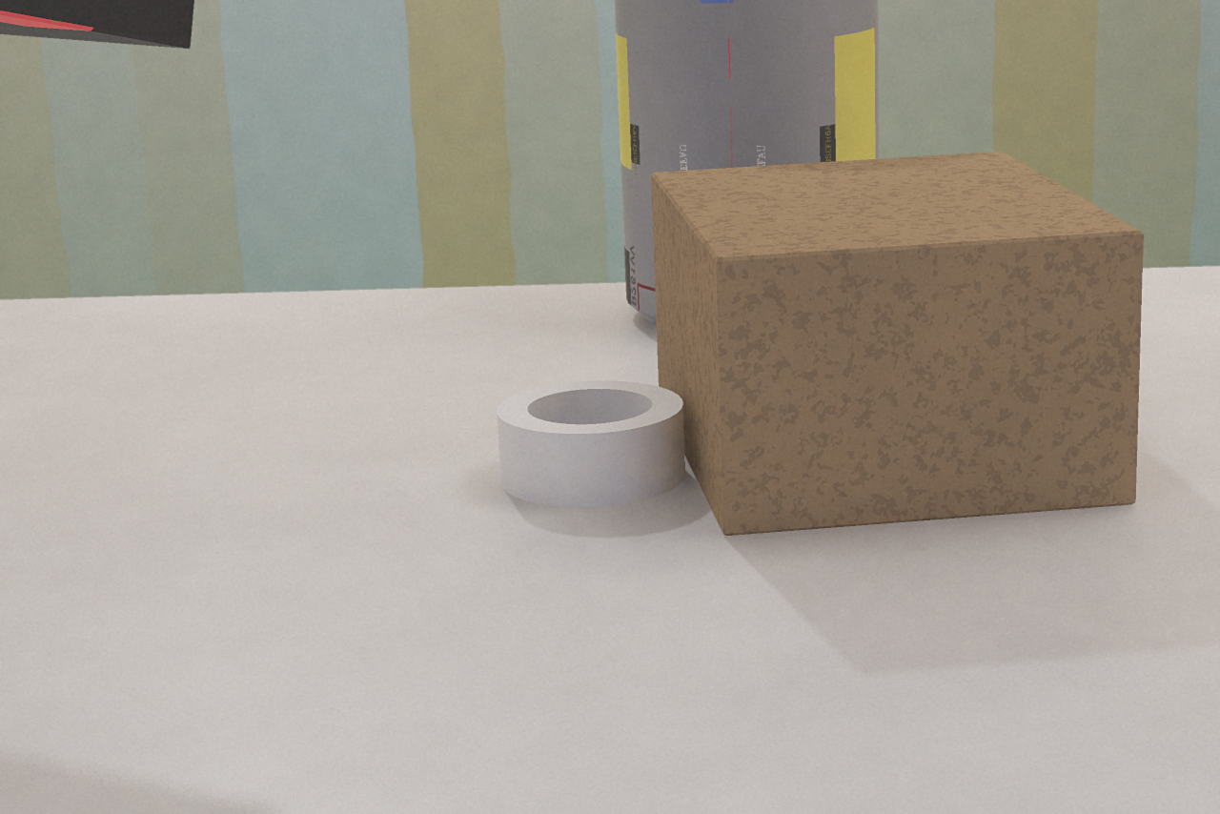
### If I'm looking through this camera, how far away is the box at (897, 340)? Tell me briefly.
Depth: 50.2 centimeters.

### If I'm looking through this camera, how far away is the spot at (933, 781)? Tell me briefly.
Depth: 38.5 centimeters.

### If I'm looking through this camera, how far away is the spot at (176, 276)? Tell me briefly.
Depth: 392.9 centimeters.

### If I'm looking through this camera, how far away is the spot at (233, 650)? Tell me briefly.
Depth: 45.6 centimeters.

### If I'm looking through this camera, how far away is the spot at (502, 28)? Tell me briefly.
Depth: 371.0 centimeters.

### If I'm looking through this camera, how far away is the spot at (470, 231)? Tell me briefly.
Depth: 382.2 centimeters.

